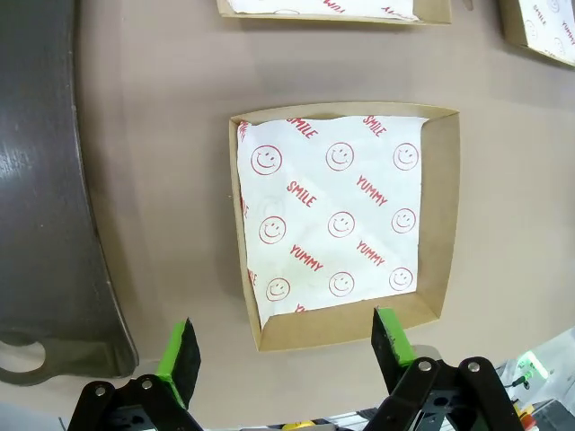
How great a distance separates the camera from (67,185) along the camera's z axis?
0.571 feet

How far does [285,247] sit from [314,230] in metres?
0.022

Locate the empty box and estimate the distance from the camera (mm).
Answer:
(439, 215), 197 mm

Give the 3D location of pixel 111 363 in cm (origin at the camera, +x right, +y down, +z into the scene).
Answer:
(-13.1, 10.7, 20.2)

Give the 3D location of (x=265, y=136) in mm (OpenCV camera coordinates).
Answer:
(-12, -47, 177)

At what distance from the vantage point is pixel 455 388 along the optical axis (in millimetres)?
83

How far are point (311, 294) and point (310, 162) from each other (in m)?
0.092

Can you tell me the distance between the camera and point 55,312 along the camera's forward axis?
199 millimetres

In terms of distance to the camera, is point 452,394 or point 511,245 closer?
point 452,394

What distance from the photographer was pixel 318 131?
18.3 centimetres

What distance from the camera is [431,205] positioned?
20.2 centimetres

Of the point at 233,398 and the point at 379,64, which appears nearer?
the point at 379,64

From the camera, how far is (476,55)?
18.4 centimetres

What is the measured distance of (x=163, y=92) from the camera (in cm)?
17.1

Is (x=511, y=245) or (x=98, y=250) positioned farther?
(x=511, y=245)

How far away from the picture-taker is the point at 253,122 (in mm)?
170

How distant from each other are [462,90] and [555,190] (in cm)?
14.8

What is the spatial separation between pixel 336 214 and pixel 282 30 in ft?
0.389
